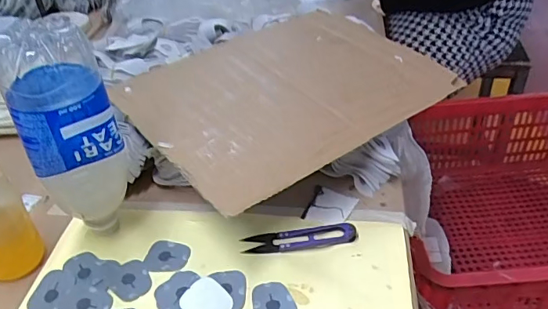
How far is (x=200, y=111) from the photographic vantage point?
0.48 meters

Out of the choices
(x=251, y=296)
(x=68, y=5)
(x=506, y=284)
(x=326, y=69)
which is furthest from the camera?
(x=68, y=5)

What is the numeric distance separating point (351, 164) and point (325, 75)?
0.348 ft

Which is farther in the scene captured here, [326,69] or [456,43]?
[456,43]

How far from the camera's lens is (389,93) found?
508 millimetres

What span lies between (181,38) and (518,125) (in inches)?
27.95

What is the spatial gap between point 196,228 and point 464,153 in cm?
75.2

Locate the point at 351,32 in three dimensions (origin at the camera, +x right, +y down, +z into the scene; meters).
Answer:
(0.097, -0.151, 0.595)

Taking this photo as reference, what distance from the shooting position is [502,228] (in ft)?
3.06

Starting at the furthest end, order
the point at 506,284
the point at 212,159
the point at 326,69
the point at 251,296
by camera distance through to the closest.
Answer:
the point at 506,284 → the point at 326,69 → the point at 212,159 → the point at 251,296

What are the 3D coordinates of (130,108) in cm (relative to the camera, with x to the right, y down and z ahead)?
(-14.4, -4.6, 48.2)

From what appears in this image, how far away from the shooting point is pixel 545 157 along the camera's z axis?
103.7 centimetres

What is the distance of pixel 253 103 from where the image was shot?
48.6 cm

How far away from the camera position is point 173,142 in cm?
44.6

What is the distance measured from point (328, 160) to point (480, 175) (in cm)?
72.7

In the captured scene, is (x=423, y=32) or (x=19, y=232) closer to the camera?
(x=19, y=232)

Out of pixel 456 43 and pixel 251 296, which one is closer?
pixel 251 296

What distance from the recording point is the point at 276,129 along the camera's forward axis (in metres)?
0.46

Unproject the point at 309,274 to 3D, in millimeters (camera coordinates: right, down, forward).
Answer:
(30, 101, 403)

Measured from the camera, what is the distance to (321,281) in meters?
0.40

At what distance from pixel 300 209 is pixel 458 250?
0.55 m

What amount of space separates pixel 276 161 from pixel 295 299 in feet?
0.39

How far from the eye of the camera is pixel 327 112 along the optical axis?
0.48 meters
